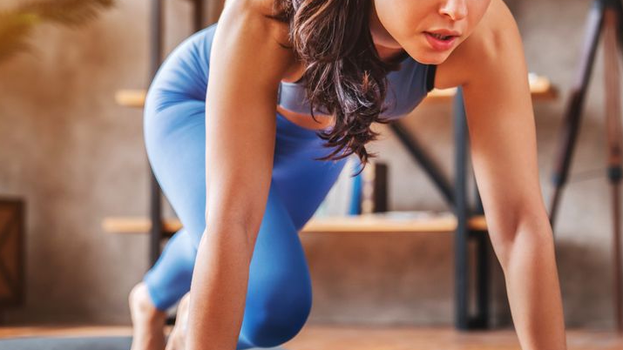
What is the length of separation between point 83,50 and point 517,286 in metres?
3.06

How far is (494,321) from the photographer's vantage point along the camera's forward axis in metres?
3.69

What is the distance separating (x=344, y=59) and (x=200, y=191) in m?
0.39

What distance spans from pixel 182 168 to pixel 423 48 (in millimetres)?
562

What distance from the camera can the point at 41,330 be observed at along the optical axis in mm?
3521

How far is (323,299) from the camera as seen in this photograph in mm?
3875

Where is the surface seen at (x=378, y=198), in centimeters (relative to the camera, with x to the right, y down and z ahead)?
(23, 8, 365)

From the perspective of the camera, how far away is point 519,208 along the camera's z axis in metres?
1.40

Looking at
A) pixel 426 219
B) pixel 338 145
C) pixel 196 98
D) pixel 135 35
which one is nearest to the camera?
pixel 338 145

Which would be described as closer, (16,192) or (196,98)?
(196,98)

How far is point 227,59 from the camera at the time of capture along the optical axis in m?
1.33

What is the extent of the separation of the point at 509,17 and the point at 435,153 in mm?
2356

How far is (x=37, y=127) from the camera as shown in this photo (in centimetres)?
418

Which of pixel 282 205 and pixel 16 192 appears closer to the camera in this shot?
pixel 282 205

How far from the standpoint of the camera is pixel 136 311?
83.6 inches

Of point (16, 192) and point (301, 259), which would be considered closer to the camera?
point (301, 259)

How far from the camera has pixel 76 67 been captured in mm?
4148

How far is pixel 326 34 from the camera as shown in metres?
1.30

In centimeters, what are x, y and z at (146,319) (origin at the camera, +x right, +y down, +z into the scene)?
(-32, 28, 211)

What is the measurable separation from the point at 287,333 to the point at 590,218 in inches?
92.1

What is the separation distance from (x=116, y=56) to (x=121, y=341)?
5.97ft

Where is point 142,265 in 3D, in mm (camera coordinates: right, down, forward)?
(-635, 342, 4075)

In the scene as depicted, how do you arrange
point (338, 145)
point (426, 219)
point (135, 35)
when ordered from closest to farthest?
point (338, 145), point (426, 219), point (135, 35)
